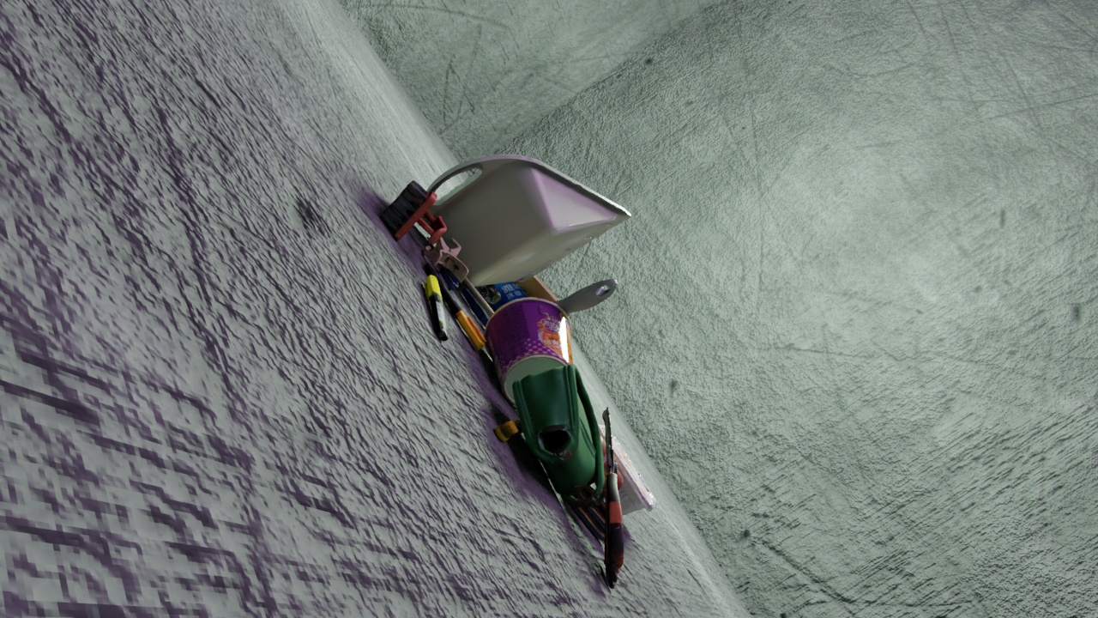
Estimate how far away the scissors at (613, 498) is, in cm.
84.6
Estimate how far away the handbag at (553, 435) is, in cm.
80.6
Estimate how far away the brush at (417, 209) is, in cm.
94.6
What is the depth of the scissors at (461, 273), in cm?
108.2
